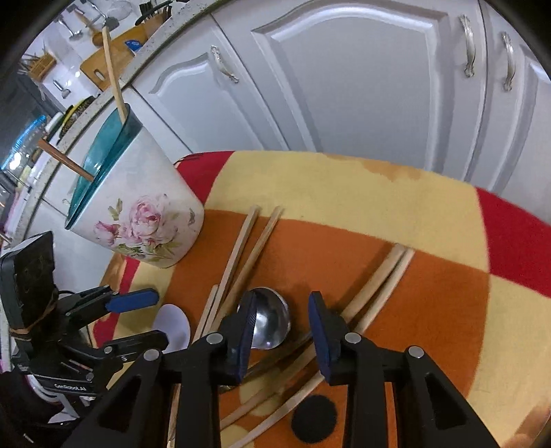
[request] Depth estimate for point <177, 313>, please.
[reply] 15.6cm
[request] 30cm: is point <315, 228> farther than that from the camera? Reply YES or NO.
[reply] NO
[request] State how much farther from the camera point <180, 290> is than point <311, 390>.
[reply] 7.9cm
[request] What's the distance from my viewpoint to point <361, 125>?
[reply] 35.0cm
[request] Tell me the distance between point <177, 313> and point <315, 228>.
[reply] 13.1cm
